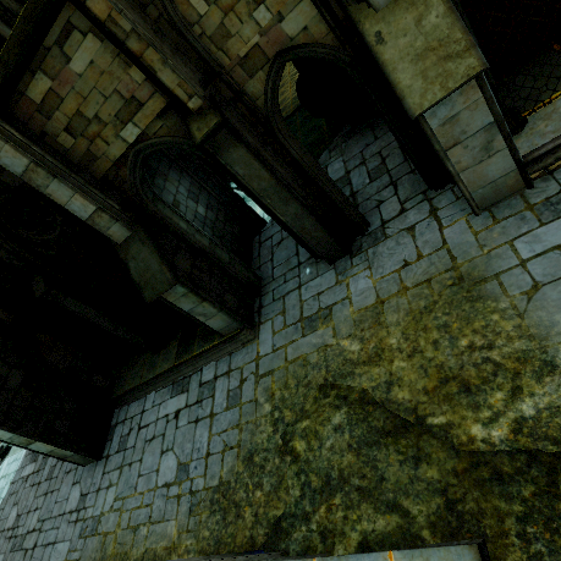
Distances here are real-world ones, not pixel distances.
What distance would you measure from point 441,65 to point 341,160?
5.72m

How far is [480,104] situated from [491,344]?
10.7 ft

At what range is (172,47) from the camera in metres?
5.86

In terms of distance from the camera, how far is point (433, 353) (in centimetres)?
614

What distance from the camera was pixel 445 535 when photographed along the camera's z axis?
4620mm

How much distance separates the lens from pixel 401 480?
5.29 metres

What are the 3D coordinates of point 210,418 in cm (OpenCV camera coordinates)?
(-159, 314, 860)

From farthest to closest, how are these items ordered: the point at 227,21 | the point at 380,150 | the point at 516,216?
the point at 380,150 > the point at 516,216 > the point at 227,21

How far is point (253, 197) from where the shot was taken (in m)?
7.94

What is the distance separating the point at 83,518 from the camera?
967 centimetres

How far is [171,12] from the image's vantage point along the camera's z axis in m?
5.59

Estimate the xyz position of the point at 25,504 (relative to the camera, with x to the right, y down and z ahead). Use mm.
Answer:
(-8789, 7715, 12352)

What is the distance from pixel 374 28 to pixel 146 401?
10.0 metres

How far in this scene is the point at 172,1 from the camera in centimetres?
552

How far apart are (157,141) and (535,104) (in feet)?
20.9

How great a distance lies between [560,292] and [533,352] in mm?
898

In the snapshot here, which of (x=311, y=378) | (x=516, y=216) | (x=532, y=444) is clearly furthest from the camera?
(x=311, y=378)

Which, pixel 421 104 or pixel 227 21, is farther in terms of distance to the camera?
pixel 227 21

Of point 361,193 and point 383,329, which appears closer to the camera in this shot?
point 383,329

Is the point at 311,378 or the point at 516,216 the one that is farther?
the point at 311,378

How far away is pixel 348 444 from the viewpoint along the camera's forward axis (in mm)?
6019

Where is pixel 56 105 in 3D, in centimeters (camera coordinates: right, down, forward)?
(-380, -294, 640)

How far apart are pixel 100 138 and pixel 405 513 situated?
7.53 m
